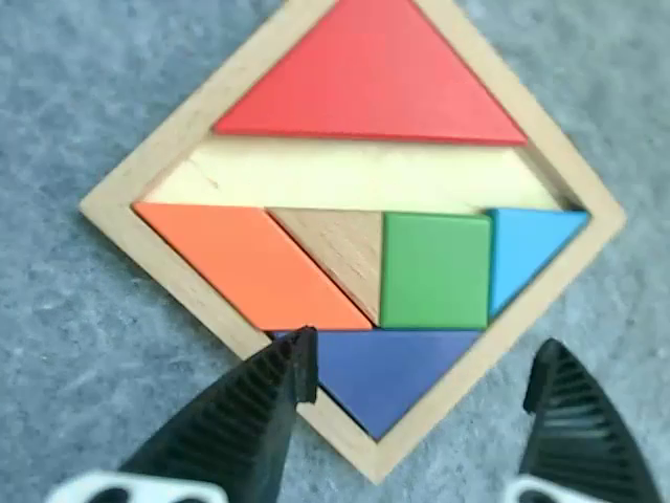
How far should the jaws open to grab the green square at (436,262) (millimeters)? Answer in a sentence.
For the green square at (436,262), the width is 37mm.
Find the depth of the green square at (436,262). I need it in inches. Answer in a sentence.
The green square at (436,262) is at a depth of 6.1in.
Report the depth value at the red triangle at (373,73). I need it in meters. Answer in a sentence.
The red triangle at (373,73) is at a depth of 0.148m.
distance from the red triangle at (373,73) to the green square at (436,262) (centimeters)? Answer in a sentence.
The vector from the red triangle at (373,73) to the green square at (436,262) has a length of 6.3cm.
